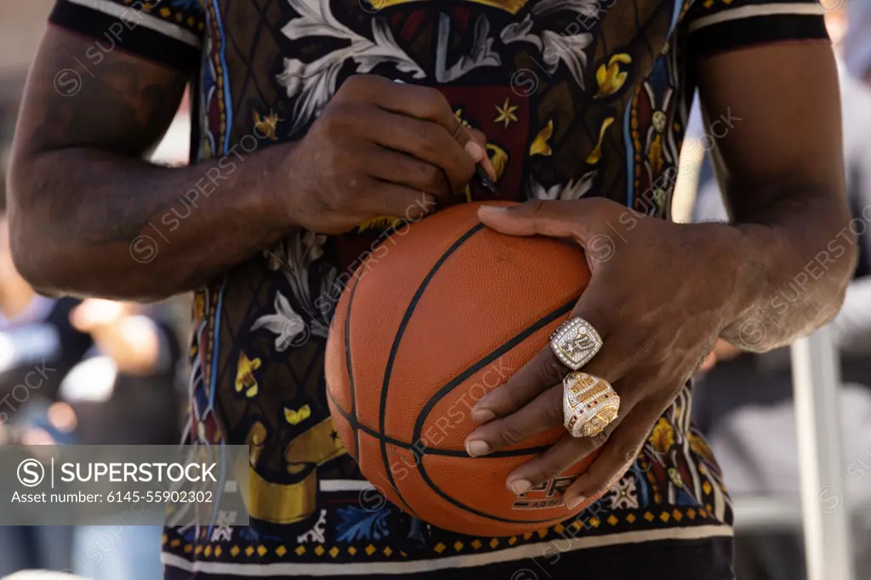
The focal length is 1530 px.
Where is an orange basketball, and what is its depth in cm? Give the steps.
Location: (448, 363)
Edges: (438, 525), (459, 207)
Span in pixels = √((459 − 438)² + (525 − 207)²) = 319 px
Actual span ≈ 24.2 cm
Distance from the camera = focal length × actual span ÷ span in pixels = 1530 × 24.2 ÷ 319 = 116.1 cm
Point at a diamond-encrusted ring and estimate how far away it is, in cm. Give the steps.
Location: (588, 404)
Edges: (584, 372), (590, 436)
Span in pixels = √((590 − 584)² + (436 − 372)²) = 64 px
Actual span ≈ 4.5 cm
Distance from the camera = focal length × actual span ÷ span in pixels = 1530 × 4.5 ÷ 64 = 107.6 cm
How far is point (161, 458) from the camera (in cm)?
144.2
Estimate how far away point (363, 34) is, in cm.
130.9
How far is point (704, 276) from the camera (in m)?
1.17
